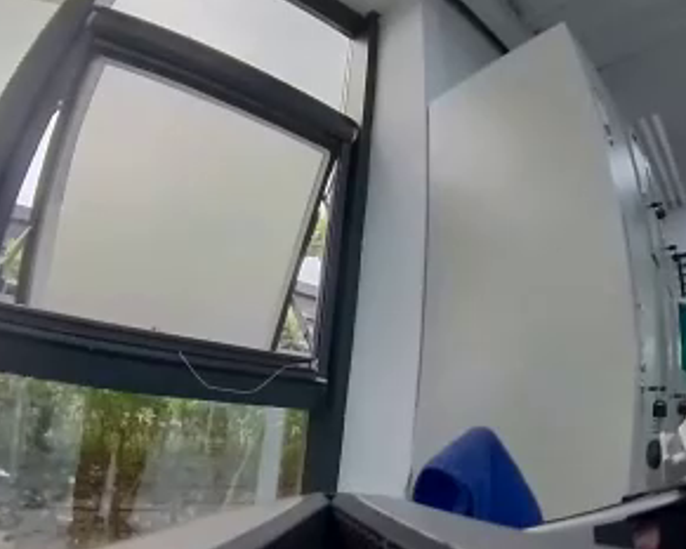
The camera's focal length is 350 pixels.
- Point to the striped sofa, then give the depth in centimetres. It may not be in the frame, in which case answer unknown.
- unknown
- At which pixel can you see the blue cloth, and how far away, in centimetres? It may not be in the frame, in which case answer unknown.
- (472, 479), 14.7 centimetres
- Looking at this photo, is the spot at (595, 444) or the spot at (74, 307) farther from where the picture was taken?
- the spot at (74, 307)
